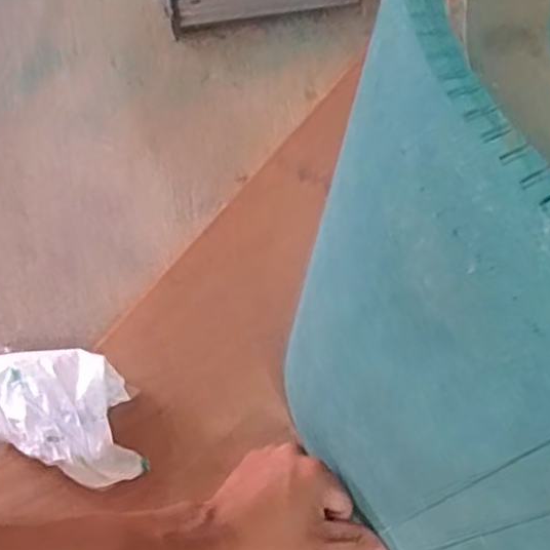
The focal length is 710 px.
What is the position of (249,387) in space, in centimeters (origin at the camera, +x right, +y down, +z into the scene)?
(-2.1, 9.4, 59.1)

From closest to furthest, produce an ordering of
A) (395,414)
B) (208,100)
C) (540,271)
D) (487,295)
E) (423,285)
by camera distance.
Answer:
1. (540,271)
2. (487,295)
3. (423,285)
4. (395,414)
5. (208,100)

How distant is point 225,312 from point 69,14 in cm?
39.2

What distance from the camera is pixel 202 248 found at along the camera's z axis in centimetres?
64.8

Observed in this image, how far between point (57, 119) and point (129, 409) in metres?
0.326

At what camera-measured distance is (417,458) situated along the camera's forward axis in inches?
14.69

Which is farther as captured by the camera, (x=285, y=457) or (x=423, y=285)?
(x=285, y=457)

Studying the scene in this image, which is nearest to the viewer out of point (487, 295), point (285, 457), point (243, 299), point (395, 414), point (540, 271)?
point (540, 271)

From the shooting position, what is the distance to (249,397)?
587mm

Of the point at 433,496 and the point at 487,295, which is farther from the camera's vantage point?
the point at 433,496

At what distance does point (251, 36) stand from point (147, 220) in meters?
0.244

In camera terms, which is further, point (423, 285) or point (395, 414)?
point (395, 414)

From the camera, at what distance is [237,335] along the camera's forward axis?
61.1cm

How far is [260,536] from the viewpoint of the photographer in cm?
47.9

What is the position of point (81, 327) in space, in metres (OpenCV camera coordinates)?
(-0.172, 0.047, 0.621)

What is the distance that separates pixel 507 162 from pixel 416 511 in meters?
0.262

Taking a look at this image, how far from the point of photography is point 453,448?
33.2 cm

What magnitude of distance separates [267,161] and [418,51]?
0.467 metres

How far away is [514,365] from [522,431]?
0.035 meters

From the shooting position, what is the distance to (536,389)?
25.0 centimetres

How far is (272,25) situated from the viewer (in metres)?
0.783

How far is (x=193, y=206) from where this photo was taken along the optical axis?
68.5cm

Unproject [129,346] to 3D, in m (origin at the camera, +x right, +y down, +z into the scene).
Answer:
(-0.124, 0.061, 0.598)
